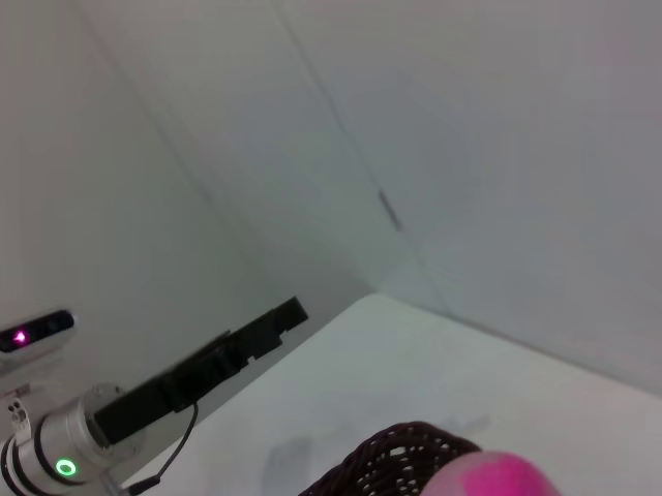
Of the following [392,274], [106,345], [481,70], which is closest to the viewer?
[481,70]

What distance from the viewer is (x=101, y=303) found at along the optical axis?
1.000 meters

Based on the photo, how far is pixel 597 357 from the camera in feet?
1.591

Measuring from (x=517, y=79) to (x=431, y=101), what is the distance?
0.087 m

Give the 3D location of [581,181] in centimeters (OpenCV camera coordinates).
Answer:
(14.6, -4.1, 37.8)

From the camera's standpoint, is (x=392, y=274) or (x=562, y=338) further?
(x=392, y=274)

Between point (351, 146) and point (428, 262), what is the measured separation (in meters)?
0.137

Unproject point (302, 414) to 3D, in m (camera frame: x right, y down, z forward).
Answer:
(-0.037, 0.171, 0.649)

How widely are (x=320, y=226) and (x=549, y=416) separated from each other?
38.7 centimetres

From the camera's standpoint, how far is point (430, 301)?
2.207 ft

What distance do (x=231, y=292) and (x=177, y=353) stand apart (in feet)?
0.455

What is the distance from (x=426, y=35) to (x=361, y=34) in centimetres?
7.1

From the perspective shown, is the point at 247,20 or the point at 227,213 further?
the point at 227,213

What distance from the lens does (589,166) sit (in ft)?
1.200

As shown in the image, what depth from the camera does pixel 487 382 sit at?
554 millimetres

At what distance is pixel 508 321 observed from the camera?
562 millimetres

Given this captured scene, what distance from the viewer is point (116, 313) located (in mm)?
1013

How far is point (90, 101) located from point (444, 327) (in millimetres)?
661

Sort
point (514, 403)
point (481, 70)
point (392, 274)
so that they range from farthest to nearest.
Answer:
point (392, 274) > point (514, 403) > point (481, 70)

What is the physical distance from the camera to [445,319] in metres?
0.671

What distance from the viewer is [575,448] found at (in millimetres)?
449

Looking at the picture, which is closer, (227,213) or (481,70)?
(481,70)

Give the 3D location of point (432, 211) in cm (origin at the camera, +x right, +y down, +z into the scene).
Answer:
(8.2, -3.3, 54.0)
